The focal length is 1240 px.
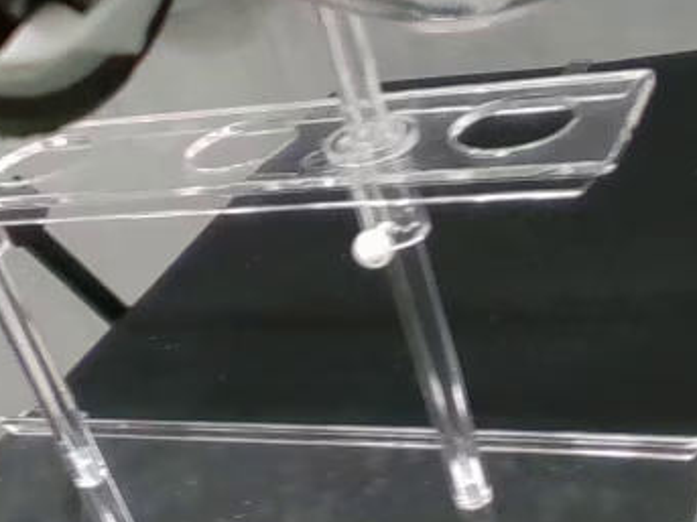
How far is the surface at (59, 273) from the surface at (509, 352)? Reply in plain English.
approx 32.1 centimeters
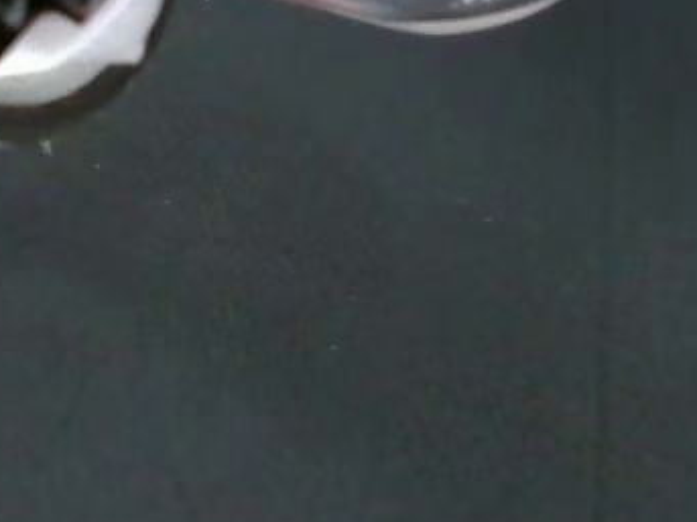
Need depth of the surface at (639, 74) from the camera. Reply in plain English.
It's 48.8 centimeters away.
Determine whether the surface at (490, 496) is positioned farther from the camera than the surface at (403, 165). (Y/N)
N
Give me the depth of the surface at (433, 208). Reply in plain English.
About 39.5 centimeters from the camera.
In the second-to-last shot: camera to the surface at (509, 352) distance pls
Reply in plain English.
It's 64.7 centimeters away.
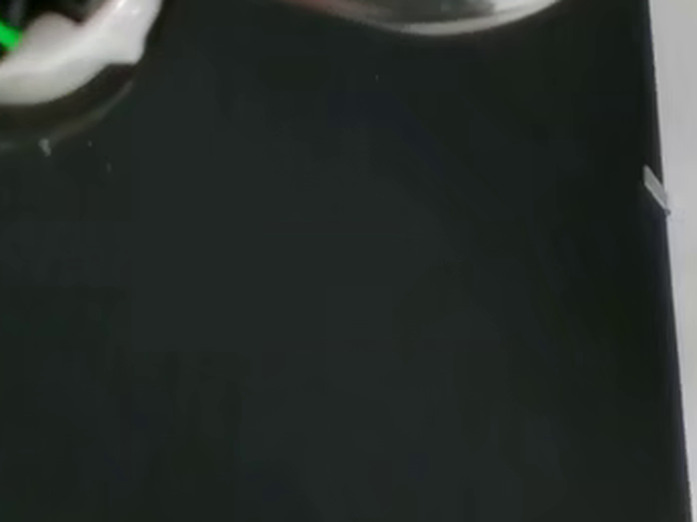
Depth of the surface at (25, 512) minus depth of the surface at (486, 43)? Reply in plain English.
My estimate is -38.6 centimeters.
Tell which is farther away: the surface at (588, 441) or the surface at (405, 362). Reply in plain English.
The more distant is the surface at (588, 441).
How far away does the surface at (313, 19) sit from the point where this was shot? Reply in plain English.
I'd estimate 58.9 centimeters.
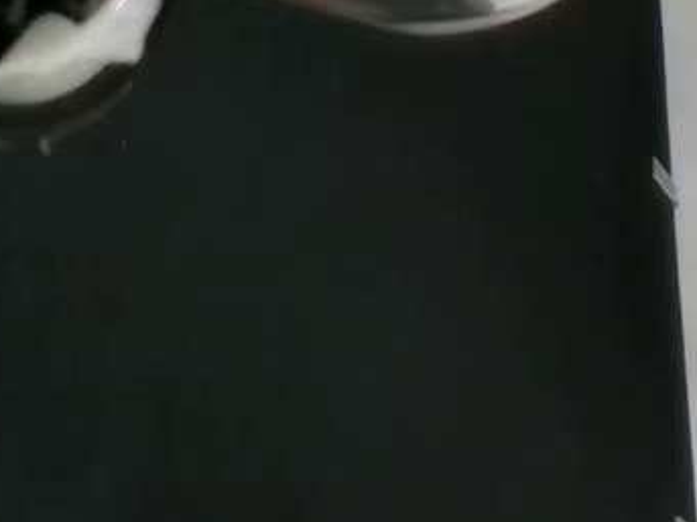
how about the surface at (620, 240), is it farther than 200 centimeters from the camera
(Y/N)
N
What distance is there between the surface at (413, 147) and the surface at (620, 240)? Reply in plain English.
It comes to 26.5 centimeters.
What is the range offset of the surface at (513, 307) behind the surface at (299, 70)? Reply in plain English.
Approximately 11.7 centimeters.
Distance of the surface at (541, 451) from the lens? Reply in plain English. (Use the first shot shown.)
The depth is 56.6 centimeters.
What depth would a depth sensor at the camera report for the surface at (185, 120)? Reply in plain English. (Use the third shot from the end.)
Estimated at 36.8 centimeters.
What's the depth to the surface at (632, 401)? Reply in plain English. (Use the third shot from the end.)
Roughly 38.9 centimeters.
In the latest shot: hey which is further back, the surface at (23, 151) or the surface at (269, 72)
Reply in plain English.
It's the surface at (269, 72).
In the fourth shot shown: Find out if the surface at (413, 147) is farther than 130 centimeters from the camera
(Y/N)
N
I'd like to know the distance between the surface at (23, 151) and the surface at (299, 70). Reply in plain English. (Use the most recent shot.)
Roughly 17.8 centimeters in a straight line.
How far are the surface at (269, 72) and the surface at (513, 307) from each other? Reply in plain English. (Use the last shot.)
They're about 21.2 centimeters apart.
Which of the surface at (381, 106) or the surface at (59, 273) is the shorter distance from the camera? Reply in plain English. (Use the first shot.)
The surface at (381, 106) is closer to the camera.
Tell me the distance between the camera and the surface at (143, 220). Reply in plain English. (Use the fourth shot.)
About 43.9 centimeters.
